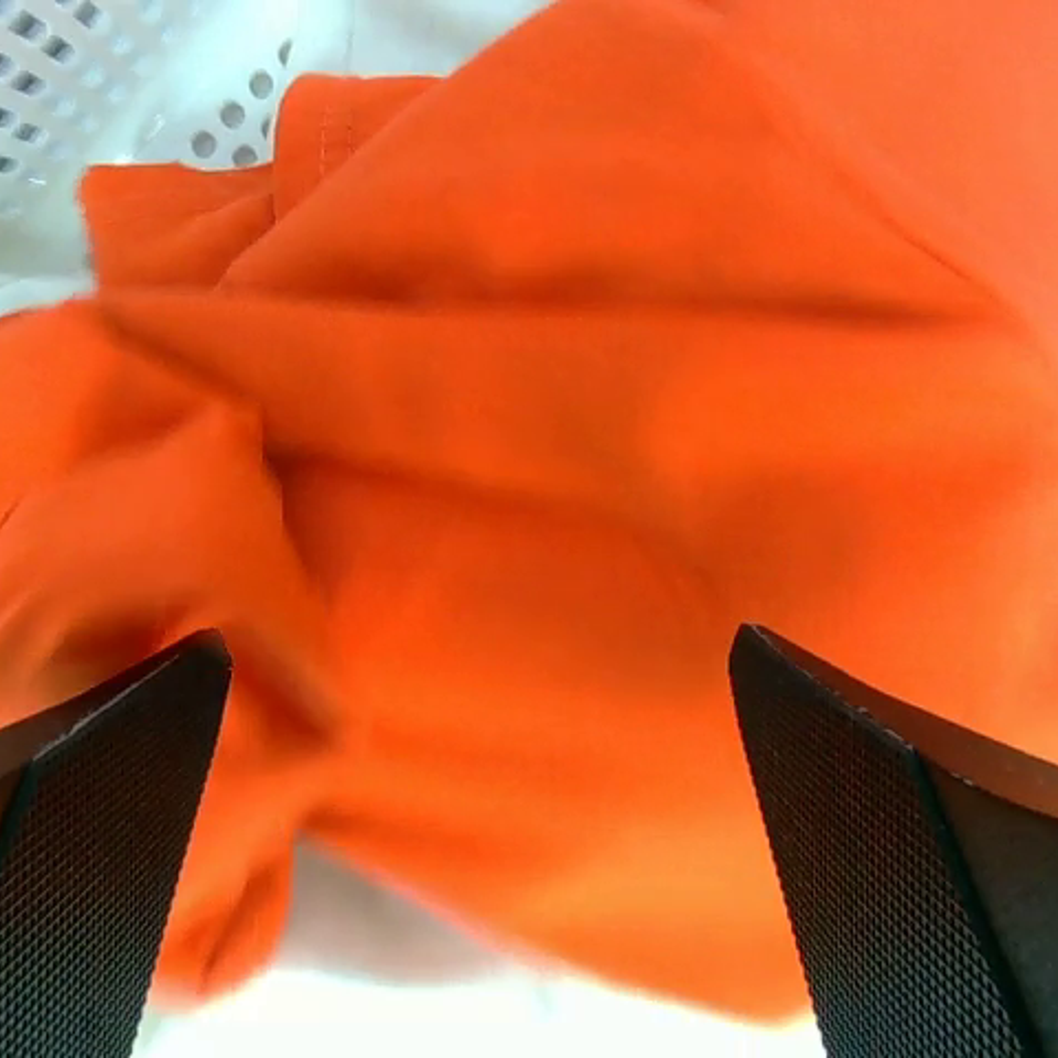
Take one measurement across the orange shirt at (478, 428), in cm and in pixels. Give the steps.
Actual span ~ 17.3 cm
Edges: (478, 56), (478, 924)
Apparent span = 924 - 56 = 868 px
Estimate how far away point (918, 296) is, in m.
0.148
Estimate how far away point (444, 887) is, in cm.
18.0
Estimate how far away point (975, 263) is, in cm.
15.1
